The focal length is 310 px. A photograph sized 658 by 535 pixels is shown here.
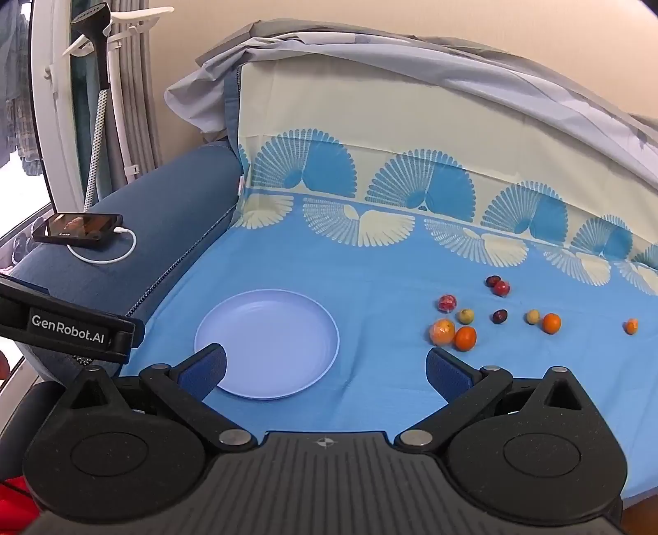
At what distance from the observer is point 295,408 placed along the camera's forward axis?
34.8 cm

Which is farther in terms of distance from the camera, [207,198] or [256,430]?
[207,198]

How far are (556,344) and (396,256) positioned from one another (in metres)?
0.37

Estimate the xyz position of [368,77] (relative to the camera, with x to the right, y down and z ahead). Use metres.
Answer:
(0.097, -0.470, 0.616)

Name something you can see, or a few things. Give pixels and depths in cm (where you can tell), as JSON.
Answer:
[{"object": "lone small orange", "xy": [631, 326]}, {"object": "empty pale lilac plate", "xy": [267, 344], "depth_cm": 42.8}, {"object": "backrest", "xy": [411, 157], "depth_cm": 68.5}]

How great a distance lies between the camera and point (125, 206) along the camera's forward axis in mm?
444

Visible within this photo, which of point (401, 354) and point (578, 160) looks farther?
point (578, 160)

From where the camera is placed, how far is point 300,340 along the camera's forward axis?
1.427 ft

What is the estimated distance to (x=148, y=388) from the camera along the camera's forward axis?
0.07 m

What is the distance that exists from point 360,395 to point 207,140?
80.2 centimetres

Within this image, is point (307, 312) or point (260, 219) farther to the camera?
point (260, 219)

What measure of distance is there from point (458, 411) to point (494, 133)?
0.77 metres

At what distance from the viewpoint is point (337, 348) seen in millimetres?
401

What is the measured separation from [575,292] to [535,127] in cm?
41.6

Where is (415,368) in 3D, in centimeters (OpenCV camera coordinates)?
(12.3, 13.0, 40.4)

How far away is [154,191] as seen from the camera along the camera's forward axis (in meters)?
0.51

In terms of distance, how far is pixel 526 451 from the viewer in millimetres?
45

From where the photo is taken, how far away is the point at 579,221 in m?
0.64
